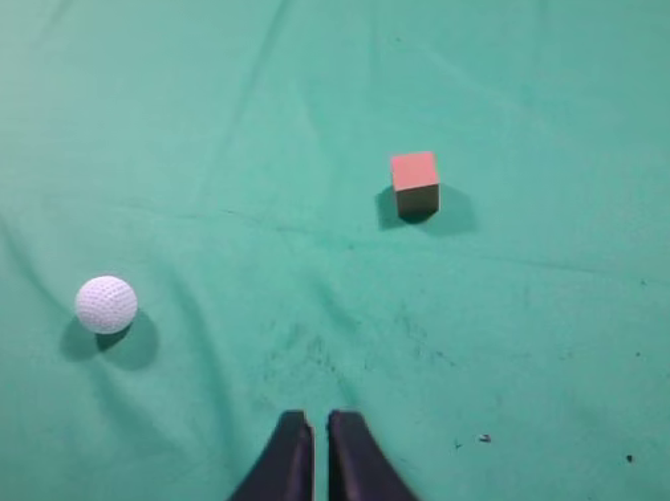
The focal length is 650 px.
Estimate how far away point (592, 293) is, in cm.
42.3
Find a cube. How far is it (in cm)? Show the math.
Location: (414, 170)
Edges: (412, 154), (419, 215)
Size in the image = √((419 - 412)² + (215 - 154)²) = 61 px
True size ≈ 4.4 cm
Distance from the camera = focal length × true size / size in the image = 650 × 4.4 / 61 = 46.9 cm
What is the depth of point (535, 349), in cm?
40.9
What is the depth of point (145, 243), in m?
0.513
